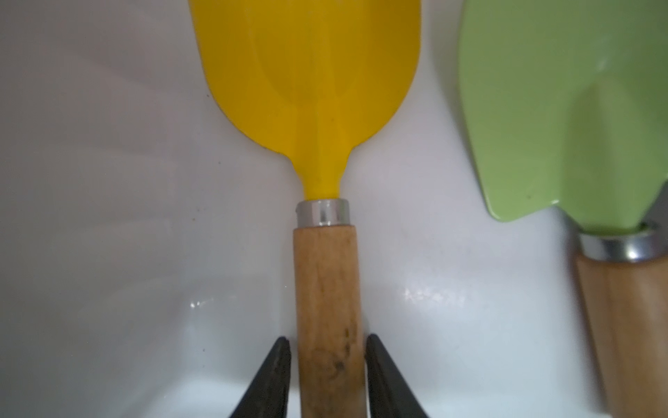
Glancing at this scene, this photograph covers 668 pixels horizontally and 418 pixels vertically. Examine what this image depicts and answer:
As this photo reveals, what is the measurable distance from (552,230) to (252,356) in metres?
0.13

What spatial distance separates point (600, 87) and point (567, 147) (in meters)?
0.02

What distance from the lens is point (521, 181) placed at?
3.17 inches

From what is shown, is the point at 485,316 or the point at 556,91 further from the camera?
the point at 485,316

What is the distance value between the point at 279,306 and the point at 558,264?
110mm

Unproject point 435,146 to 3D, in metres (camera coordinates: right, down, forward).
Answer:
(0.039, -0.023, 0.086)

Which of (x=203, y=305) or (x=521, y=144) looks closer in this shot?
(x=521, y=144)

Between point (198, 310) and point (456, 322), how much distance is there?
0.11 m

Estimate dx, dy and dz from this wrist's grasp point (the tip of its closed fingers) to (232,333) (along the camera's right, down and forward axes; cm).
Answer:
(-4.0, -0.3, 0.4)

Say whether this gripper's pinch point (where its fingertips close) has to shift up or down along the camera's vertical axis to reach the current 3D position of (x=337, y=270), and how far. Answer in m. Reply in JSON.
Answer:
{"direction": "up", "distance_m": 0.034}

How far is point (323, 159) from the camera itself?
7.7cm

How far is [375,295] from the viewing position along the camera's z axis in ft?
0.31

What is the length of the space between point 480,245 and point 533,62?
58 millimetres

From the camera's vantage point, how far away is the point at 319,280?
7.3cm

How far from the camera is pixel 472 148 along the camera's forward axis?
81mm

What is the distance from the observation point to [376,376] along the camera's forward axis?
0.242 ft

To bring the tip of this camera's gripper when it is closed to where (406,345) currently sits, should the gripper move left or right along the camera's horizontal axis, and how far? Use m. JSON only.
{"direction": "right", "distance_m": 0.032}

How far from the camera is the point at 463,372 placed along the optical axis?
97 millimetres

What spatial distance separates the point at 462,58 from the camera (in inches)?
2.88

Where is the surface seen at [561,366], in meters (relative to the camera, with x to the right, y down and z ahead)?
(0.095, 0.058, 0.095)

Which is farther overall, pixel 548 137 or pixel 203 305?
pixel 203 305

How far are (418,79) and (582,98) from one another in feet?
0.16

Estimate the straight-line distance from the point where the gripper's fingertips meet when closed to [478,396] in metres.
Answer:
0.07

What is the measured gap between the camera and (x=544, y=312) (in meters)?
0.09

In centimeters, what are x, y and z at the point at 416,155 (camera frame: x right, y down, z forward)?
(3.3, -2.0, 8.7)
